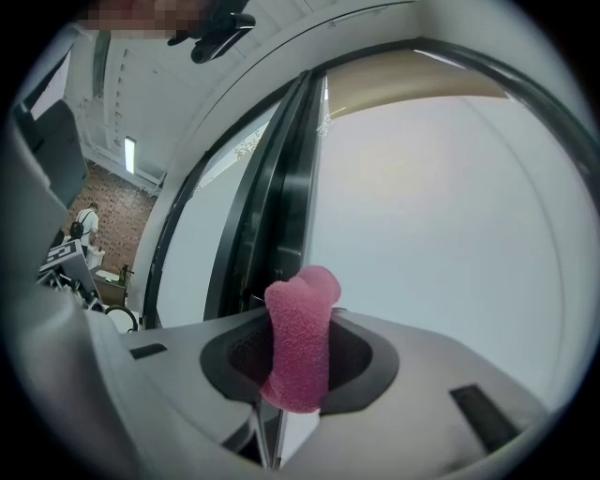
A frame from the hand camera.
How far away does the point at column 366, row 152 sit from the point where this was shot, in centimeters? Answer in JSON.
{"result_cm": 25.4}
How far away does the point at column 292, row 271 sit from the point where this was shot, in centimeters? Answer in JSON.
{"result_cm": 22.6}
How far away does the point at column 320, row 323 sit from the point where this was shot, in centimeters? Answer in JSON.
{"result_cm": 8.8}
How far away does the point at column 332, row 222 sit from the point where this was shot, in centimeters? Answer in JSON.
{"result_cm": 23.4}
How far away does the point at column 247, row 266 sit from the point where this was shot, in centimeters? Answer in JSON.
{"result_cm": 23.3}
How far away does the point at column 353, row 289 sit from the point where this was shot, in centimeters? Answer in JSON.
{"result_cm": 17.7}
